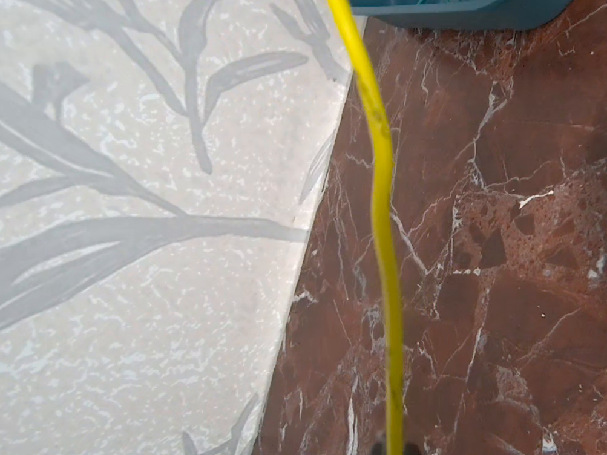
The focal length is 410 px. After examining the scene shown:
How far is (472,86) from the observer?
321mm

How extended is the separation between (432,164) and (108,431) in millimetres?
504

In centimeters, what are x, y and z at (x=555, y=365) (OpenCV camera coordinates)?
(16.4, 8.5, 23.6)

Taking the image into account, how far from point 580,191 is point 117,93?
426 mm

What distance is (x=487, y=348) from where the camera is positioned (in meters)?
0.284

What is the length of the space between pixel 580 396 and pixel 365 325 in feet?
0.735

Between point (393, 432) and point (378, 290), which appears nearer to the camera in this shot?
point (393, 432)

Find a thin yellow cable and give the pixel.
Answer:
[382,225]

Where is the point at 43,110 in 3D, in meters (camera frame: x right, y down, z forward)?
(-0.225, -0.099, 0.438)

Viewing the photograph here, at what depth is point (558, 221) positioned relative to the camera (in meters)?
0.243

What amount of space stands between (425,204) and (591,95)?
159 mm

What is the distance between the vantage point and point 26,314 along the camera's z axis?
1.606ft

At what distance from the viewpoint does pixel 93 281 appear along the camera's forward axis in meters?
0.504

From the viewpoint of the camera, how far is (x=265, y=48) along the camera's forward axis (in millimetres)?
485

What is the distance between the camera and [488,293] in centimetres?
28.8

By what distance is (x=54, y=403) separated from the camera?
0.533 metres

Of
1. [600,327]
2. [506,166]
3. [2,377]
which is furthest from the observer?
[2,377]

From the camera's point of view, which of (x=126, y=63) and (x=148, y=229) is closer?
(x=126, y=63)
